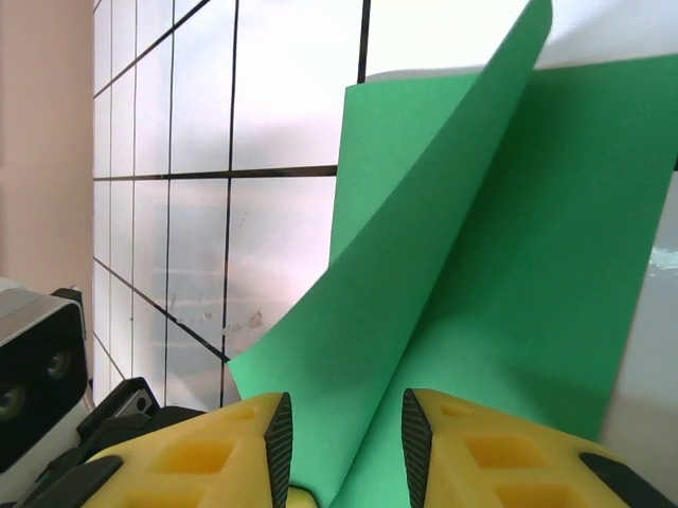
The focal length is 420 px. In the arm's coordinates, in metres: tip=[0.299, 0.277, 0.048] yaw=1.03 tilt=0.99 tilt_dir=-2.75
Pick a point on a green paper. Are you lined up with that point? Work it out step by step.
Green paper: at (389, 267)
Going straight down, the gripper lands at: (448, 385)
Error right in the image ~ 0.002 m
Error up in the image ~ 0.033 m
Image right, in the arm's axes = (cos(yaw), sin(yaw)) = (cos(1.03), sin(1.03)) = (0.515, 0.857)
Image up, in the arm's axes = (-sin(yaw), cos(yaw)) = (-0.857, 0.515)
Move = error right * image right + error up * image up = 0.002 * (0.515, 0.857) + 0.033 * (-0.857, 0.515) = (-0.027, 0.019) m
Target = tip + move = (0.299, 0.277) + (-0.027, 0.019) = (0.272, 0.296) m
Length of the move = sqrt((-0.027)**2 + 0.019**2) = 0.033 m
Lined up (within 0.02 m)? 0.033 >= 0.02, so no
